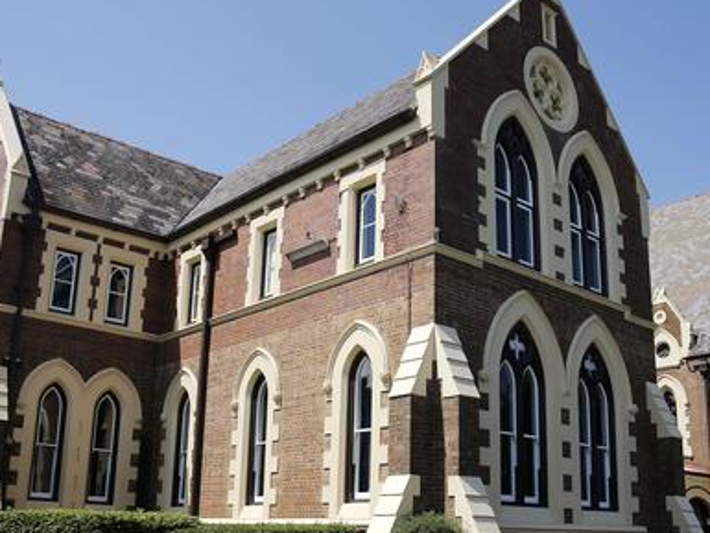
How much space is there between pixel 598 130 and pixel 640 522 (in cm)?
909

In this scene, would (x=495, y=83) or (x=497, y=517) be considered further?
(x=495, y=83)

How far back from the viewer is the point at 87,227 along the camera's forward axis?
73.5 feet

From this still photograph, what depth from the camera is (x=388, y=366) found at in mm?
15562

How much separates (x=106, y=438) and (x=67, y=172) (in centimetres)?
743

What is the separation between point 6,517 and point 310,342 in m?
6.43

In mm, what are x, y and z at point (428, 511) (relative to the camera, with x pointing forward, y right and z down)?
(13819, 1187, 3944)

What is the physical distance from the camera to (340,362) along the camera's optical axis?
16.7 m

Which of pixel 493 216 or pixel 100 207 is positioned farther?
pixel 100 207

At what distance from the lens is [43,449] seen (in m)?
20.6

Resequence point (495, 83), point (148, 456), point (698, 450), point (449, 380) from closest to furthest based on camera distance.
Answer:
1. point (449, 380)
2. point (495, 83)
3. point (148, 456)
4. point (698, 450)

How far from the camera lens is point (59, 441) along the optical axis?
2083 cm

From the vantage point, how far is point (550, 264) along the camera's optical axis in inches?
705

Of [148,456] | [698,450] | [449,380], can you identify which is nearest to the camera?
[449,380]

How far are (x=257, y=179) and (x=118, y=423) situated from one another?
721cm

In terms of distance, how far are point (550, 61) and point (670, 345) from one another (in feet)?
47.0

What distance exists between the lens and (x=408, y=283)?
15.7 m

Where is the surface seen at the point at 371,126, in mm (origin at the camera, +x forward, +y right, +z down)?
(17125, 331, -2791)

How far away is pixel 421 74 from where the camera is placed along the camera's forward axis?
53.5 ft

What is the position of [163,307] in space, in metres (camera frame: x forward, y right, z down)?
(23.42, -5.21, 1.10)

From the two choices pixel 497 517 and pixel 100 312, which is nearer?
pixel 497 517

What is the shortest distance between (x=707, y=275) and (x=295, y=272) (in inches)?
780

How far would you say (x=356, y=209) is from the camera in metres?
17.8
